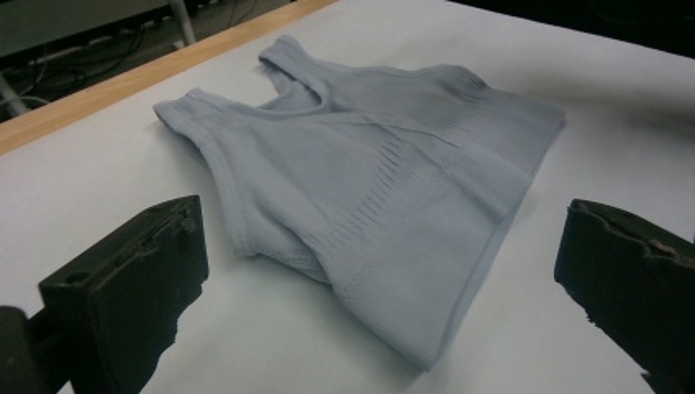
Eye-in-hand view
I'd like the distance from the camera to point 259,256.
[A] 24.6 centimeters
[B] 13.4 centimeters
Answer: A
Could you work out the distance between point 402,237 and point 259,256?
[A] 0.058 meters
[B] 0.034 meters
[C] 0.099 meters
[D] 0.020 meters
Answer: C
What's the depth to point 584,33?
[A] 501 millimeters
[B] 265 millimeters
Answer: A
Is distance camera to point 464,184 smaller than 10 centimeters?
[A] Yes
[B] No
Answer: B
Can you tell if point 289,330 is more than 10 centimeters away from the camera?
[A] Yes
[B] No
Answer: A
